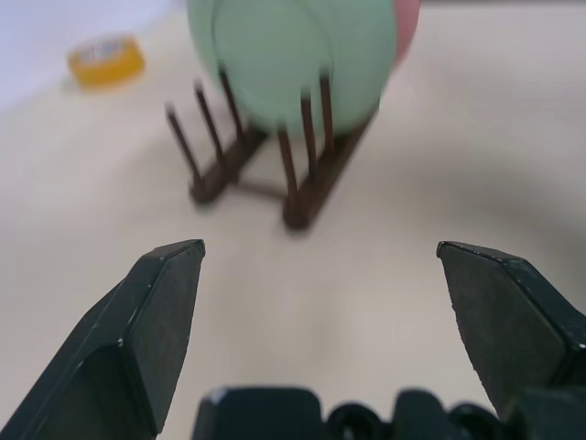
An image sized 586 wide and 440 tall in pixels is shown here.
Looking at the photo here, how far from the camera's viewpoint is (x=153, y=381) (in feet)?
0.219

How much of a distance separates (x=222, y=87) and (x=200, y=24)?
0.170 ft

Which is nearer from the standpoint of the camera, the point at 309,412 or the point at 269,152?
the point at 309,412

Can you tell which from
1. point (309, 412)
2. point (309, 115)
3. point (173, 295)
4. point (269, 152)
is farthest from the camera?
point (269, 152)

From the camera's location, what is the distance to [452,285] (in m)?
0.098

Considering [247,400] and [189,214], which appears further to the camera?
[189,214]

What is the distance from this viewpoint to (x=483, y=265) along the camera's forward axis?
83 mm

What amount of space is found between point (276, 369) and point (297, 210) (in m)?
0.115

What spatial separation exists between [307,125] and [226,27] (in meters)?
0.104

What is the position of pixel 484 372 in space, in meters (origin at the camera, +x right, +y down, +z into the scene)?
(0.043, 0.034, 0.081)

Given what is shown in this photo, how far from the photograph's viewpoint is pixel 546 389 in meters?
0.063

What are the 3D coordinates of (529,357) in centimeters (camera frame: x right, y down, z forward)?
(4.4, 2.6, 6.7)

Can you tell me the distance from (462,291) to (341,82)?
223mm

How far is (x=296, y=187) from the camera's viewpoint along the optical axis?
0.861 feet

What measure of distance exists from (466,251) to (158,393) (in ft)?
0.255

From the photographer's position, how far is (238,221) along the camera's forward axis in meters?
0.293

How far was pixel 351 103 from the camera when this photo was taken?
0.961 feet

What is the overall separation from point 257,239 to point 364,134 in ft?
0.501

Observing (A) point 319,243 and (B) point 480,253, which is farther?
(A) point 319,243

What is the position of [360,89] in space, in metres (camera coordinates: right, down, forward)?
(0.053, -0.104, 0.283)

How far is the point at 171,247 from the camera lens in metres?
0.090

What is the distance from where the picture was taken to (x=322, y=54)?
265 mm

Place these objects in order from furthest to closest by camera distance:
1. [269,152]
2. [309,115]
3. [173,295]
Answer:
1. [269,152]
2. [309,115]
3. [173,295]
